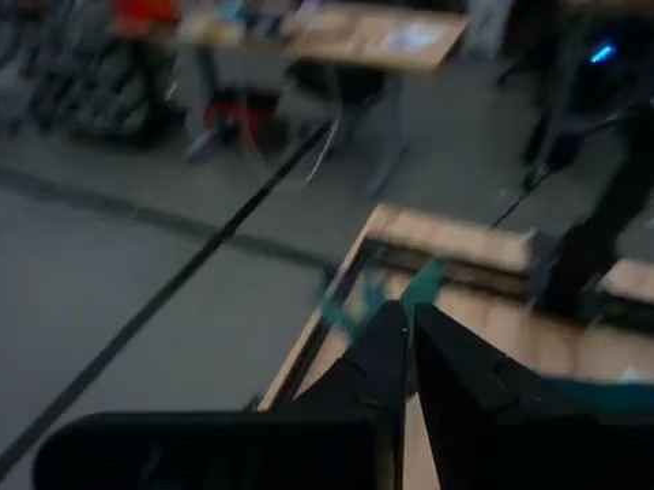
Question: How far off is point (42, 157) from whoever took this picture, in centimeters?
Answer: 305.5 cm.

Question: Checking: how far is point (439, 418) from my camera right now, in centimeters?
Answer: 8.1 cm.

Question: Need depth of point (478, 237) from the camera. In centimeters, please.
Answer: 89.3 cm.

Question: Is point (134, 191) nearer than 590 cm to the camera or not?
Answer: Yes.

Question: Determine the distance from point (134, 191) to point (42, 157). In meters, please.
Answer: 0.842 m.

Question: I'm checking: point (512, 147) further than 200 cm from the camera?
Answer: Yes.

